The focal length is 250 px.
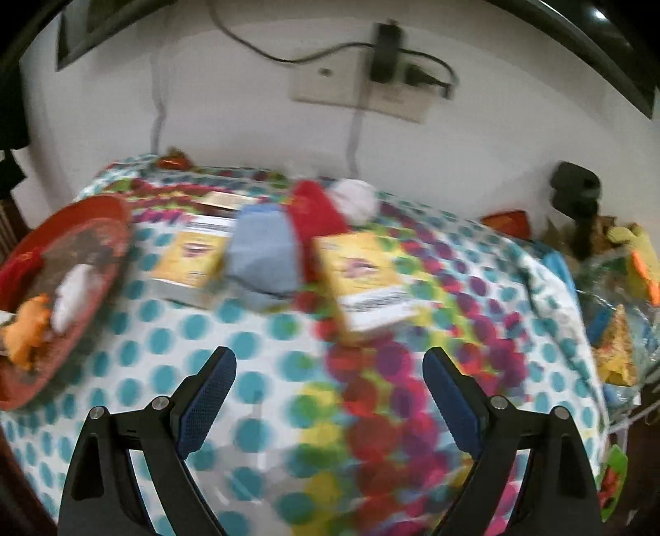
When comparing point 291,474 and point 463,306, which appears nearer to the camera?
point 291,474

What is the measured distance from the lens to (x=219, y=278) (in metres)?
0.20

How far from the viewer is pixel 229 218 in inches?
9.58

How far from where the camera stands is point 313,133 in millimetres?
300

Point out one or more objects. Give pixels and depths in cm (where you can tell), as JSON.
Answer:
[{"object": "white sock", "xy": [356, 198], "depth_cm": 25.3}, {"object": "blue sock", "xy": [264, 252], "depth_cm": 17.7}, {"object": "tray", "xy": [107, 215]}, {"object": "socket plate", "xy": [355, 85], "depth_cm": 23.5}, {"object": "red sock", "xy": [315, 215], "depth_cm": 21.6}]

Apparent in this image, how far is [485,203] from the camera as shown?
0.30 m

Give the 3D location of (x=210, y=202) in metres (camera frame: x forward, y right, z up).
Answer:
(0.242, -0.127, 0.083)

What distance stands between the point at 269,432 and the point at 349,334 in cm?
8.5

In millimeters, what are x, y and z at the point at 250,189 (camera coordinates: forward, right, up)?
(313, -105, 121)

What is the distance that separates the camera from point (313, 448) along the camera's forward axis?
0.13 m

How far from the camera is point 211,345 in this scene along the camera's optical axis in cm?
17.2

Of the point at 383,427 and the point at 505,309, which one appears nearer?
the point at 383,427

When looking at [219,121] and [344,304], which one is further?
[219,121]

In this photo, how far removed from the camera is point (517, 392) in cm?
14.1

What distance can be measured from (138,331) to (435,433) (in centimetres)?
24.4

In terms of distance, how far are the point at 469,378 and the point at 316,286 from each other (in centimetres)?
15.7

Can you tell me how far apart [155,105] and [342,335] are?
47.4 cm

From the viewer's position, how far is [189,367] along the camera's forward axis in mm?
157
